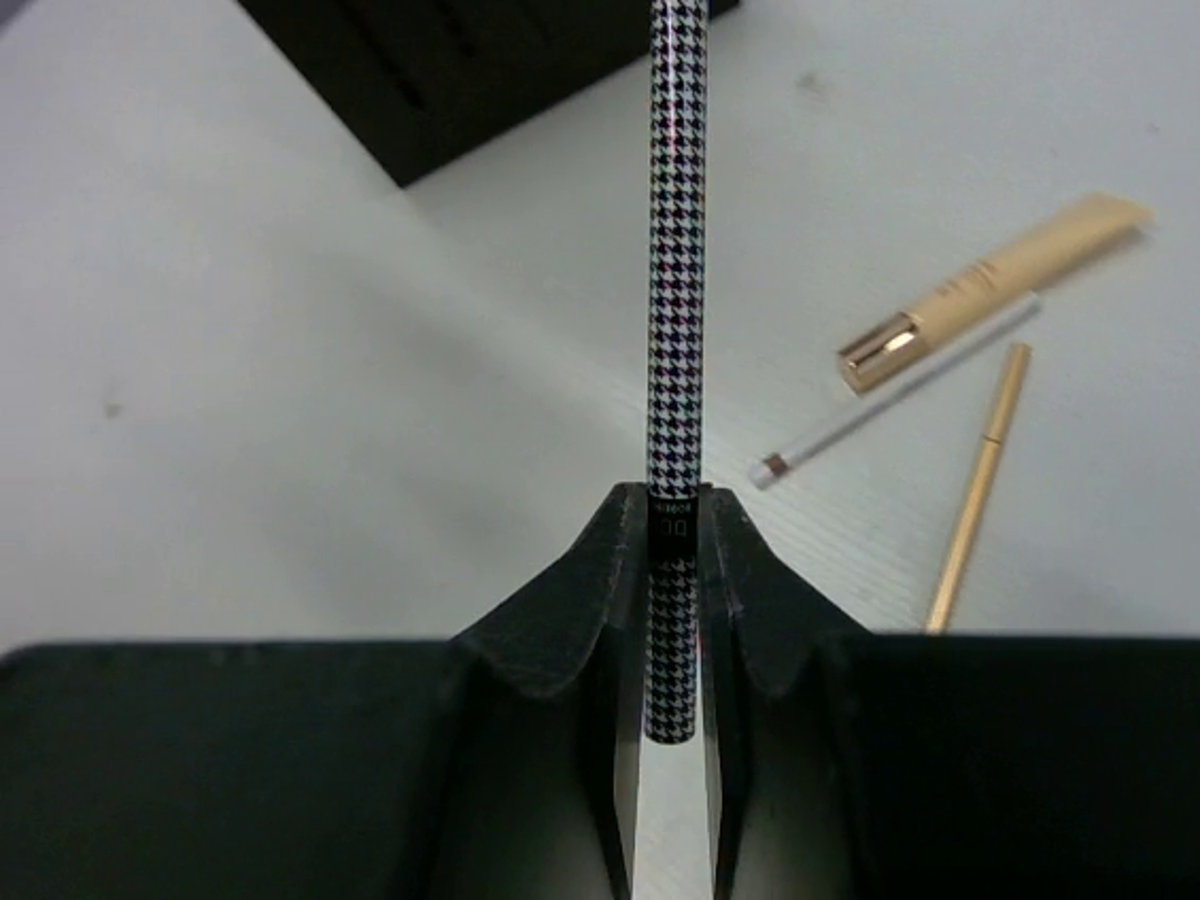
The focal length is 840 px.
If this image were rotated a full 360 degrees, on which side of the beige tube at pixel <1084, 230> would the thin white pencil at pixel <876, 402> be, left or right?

left

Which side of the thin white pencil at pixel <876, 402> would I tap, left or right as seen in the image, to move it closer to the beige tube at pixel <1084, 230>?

left

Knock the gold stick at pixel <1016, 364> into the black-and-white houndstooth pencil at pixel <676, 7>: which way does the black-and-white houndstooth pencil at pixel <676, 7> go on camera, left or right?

left

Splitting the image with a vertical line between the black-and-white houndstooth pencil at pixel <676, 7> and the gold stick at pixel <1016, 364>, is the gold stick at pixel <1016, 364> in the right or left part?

right

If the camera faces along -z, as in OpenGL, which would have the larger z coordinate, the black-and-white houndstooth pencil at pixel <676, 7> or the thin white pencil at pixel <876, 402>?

the black-and-white houndstooth pencil

